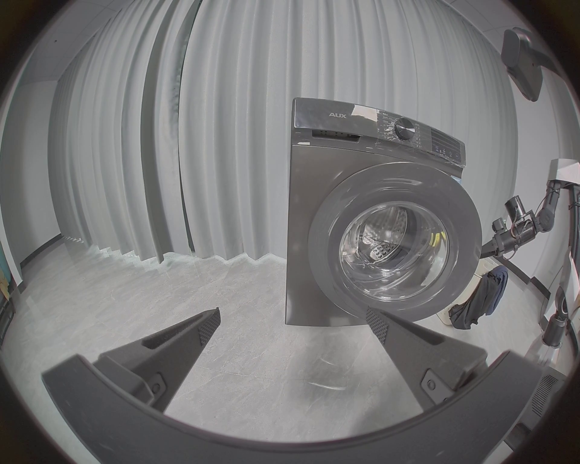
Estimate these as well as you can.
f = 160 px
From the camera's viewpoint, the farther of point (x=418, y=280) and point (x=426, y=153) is point (x=418, y=280).
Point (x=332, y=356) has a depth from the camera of 52.4 centimeters.
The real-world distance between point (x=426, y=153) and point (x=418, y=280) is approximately 43.0 centimeters.
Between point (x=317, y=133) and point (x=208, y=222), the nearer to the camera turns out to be point (x=317, y=133).
